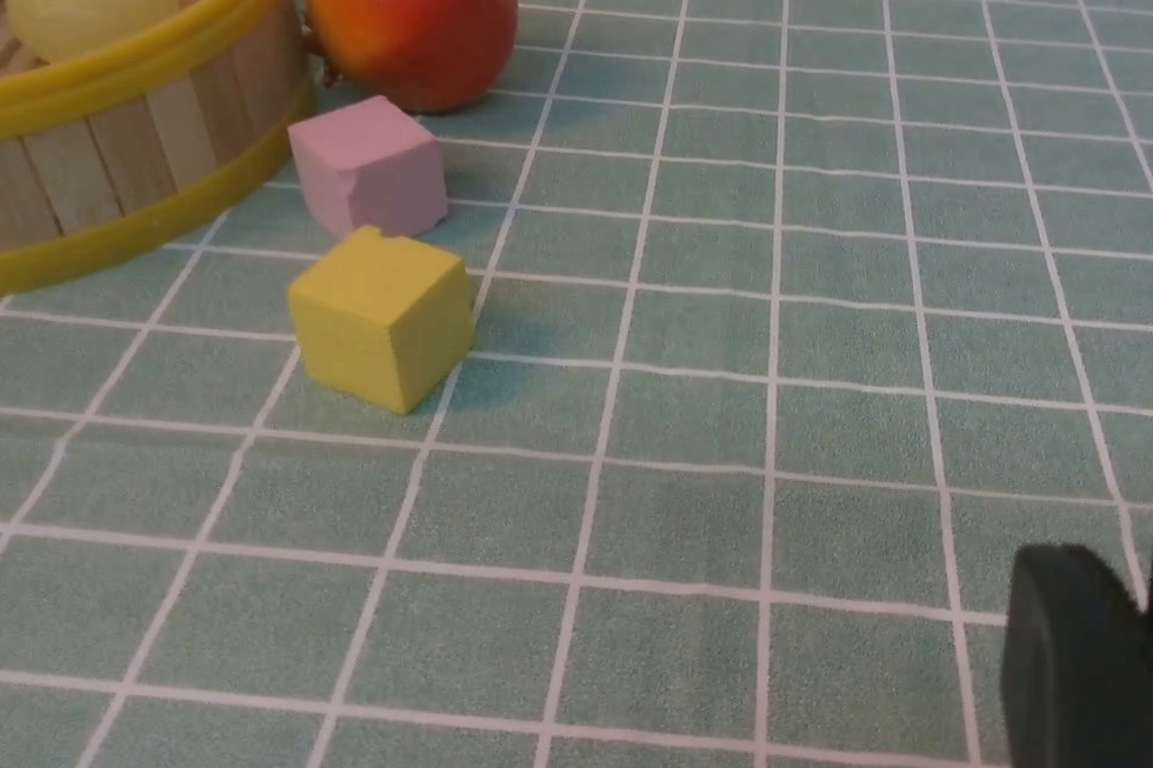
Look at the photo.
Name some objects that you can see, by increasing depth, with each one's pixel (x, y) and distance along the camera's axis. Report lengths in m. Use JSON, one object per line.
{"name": "yellow cube", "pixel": [380, 320], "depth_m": 0.285}
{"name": "pink cube", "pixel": [368, 161], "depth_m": 0.341}

